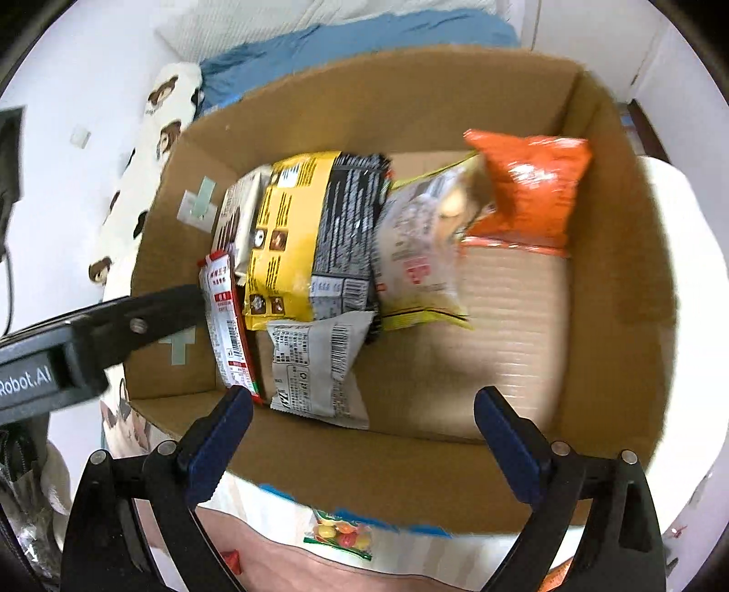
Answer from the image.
Query: Could you tell me how far apart the point at (319,303) and the point at (189,127) really are in centimeters?
Result: 20.2
Query: Tell me how far it is between the point at (296,410) and the point at (351,412). [centimeters]
Result: 4.2
Query: Quick one: the point at (150,261) or the point at (324,499), which is farther out from the camera?
Result: point at (150,261)
Query: Where along the depth axis is the point at (351,412), counting from the camera in centimeters?
Result: 20.1
Query: Answer this for the image: the point at (586,195) closer to the camera than the point at (296,410)? True or false?
Result: true
Query: What's the range from the camera to the point at (319,303) in centimeters?
Result: 20.1
Query: what depth is the point at (189,127) at
[centimeters]
Result: 17.7
